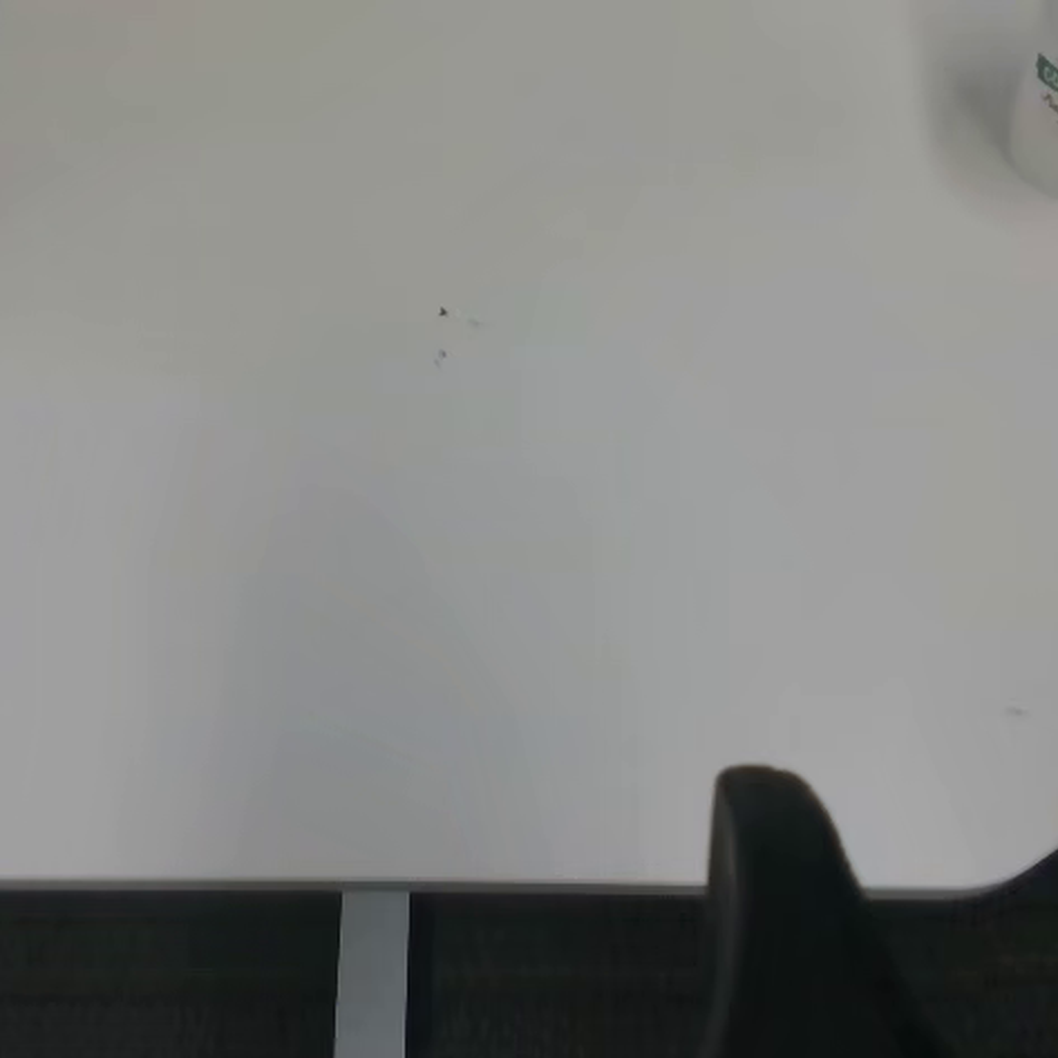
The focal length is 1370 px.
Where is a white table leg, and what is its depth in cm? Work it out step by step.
Position in the image: (370, 1018)
Edge pixels: (339, 981), (406, 984)
Apparent size = √((406 − 339)² + (984 − 981)²) = 67 px
Actual size ≈ 5.9 cm
Distance = focal length × actual size / apparent size = 1370 × 5.9 / 67 = 120.6 cm
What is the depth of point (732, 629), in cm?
49.9
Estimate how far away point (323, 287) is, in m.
0.573
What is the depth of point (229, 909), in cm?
125.2
